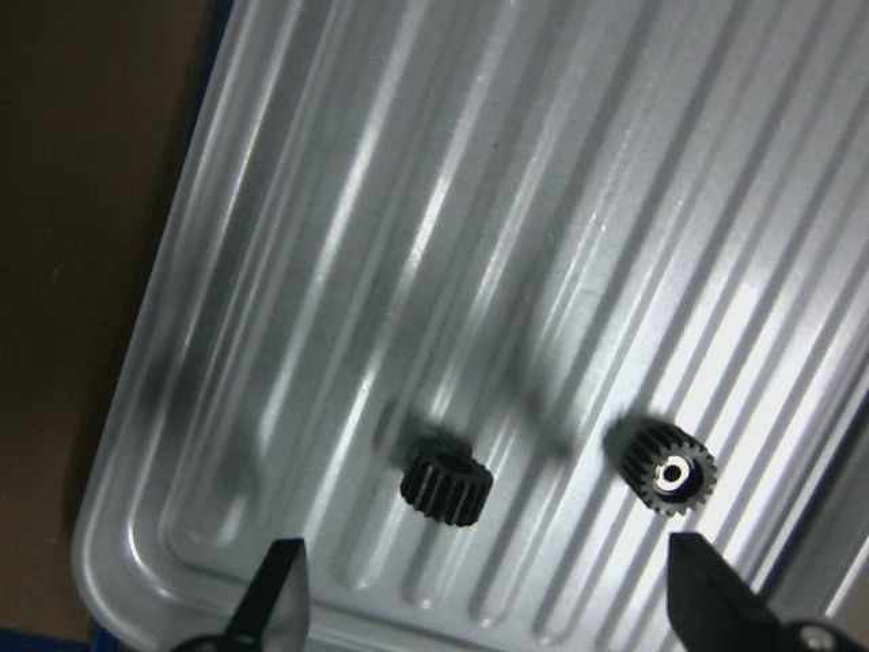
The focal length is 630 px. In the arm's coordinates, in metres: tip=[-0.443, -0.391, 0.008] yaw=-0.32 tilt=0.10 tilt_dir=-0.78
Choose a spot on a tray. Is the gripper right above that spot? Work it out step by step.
Tray: pixel (408, 205)
Where the gripper would land: (476, 531)
Offset right in the image ≈ -0.016 m
Offset up in the image ≈ 0.086 m
Image right, in the arm's axes = (cos(yaw), sin(yaw)) = (cos(-0.32), sin(-0.32)) = (0.949, -0.315)
Image up, in the arm's axes = (-sin(yaw), cos(yaw)) = (0.315, 0.949)
Move = offset right × image right + offset up × image up = -0.016 × (0.949, -0.315) + 0.086 × (0.315, 0.949) = (0.012, 0.087) m
New position = tip + move = (-0.443, -0.391) + (0.012, 0.087) = (-0.431, -0.304) m
Distance to move = √(0.012² + 0.087²) = 0.088 m
Lined up (within 0.02 m)? 0.088 ≥ 0.02, so no
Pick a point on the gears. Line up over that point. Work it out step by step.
Gears: pixel (448, 489)
Where the gripper would land: (476, 531)
Offset right in the image ≈ -0.010 m
Offset up in the image ≈ 0.020 m
Image right, in the arm's axes = (cos(yaw), sin(yaw)) = (cos(-0.32), sin(-0.32)) = (0.949, -0.315)
Image up, in the arm's axes = (-sin(yaw), cos(yaw)) = (0.315, 0.949)
Move = offset right × image right + offset up × image up = -0.010 × (0.949, -0.315) + 0.020 × (0.315, 0.949) = (-0.003, 0.022) m
New position = tip + move = (-0.443, -0.391) + (-0.003, 0.022) = (-0.446, -0.369) m
Distance to move = √((-0.003)² + 0.022²) = 0.022 m
Lined up before moving (within 0.02 m)? 0.022 ≥ 0.02, so no
